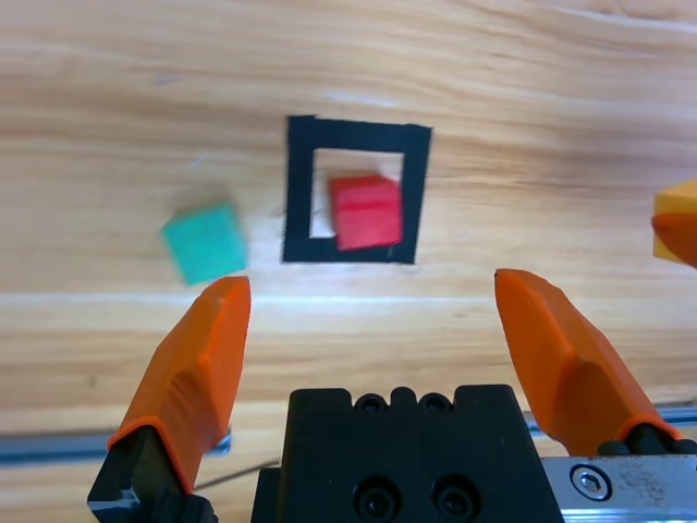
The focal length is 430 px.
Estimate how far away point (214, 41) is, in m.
0.263
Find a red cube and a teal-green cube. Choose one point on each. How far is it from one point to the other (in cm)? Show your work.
Red cube: at (366, 202), depth: about 26.9 cm
Teal-green cube: at (204, 239), depth: about 25.8 cm
Offset in the image plane: about 10.1 cm
Depth offset = 26.9 - 25.8 = 1.1 cm
Total distance = sqrt(offset in the image plane^2 + depth offset^2) = sqrt(10.1^2 + 1.1^2) = 10.2 cm
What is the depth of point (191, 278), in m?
0.264
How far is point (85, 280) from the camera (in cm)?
29.3
